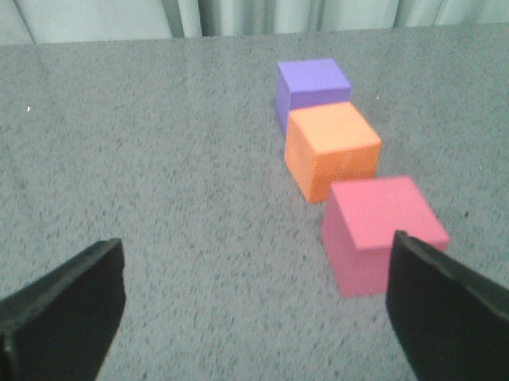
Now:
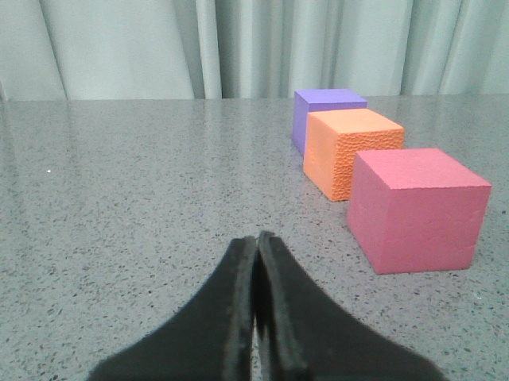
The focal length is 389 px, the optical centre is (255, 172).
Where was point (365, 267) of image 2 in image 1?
[333, 289]
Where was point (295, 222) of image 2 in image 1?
[273, 233]
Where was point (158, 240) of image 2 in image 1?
[148, 261]
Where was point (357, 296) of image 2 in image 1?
[323, 324]
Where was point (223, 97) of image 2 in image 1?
[204, 33]
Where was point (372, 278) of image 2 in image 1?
[338, 301]
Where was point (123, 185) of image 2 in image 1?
[109, 184]
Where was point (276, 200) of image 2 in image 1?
[256, 203]
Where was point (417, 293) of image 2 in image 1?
[374, 319]
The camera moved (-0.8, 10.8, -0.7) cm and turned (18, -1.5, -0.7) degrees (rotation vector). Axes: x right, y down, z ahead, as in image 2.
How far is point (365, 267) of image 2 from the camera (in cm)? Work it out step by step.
Same point in image 1: (333, 289)
Lens distortion: small
With the camera's turn undone = (333, 289) rotated by (-18, 1.5, 0.7) degrees = (355, 444)
Shift in y = 444 - 267 = 177 px
Pixels from centre = 444 - 172 = 272 px
Depth = (focal length * move down - pixels from centre * move ahead) / shift = (389 * 10.8 - 272 * (-0.7)) / 177 = (4201.2 - (-190.4)) / 177 = 4391.6 / 177 = 24.8 cm
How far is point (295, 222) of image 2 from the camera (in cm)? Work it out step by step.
Same point in image 1: (273, 233)
Lens distortion: small
With the camera's turn undone = (273, 233) rotated by (-18, 1.5, 0.7) degrees = (284, 370)
Shift in y = 370 - 222 = 148 px
Pixels from centre = 370 - 172 = 198 px
Depth = (focal length * move down - pixels from centre * move ahead) / shift = (389 * 10.8 - 198 * (-0.7)) / 148 = (4201.2 - (-138.6)) / 148 = 4339.8 / 148 = 29.3 cm
